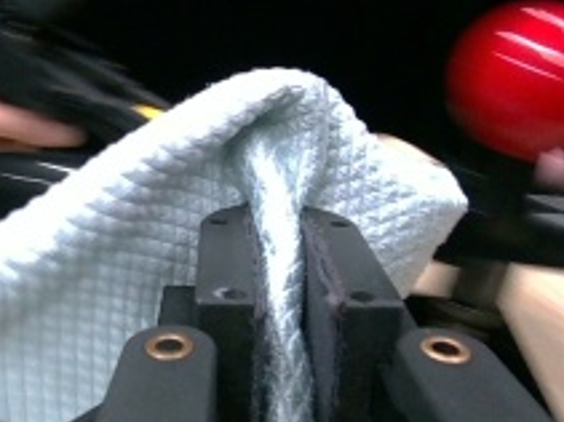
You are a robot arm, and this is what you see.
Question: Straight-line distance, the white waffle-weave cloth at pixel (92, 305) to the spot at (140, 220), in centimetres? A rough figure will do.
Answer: 2 centimetres

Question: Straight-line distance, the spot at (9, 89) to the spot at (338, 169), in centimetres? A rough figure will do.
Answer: 25 centimetres

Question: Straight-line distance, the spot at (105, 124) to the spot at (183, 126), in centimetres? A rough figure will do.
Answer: 23 centimetres

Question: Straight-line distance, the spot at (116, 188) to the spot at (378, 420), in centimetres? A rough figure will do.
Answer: 6 centimetres

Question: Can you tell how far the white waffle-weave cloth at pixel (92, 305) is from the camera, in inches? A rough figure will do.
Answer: 4 inches

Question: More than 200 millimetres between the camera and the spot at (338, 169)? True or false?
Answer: false

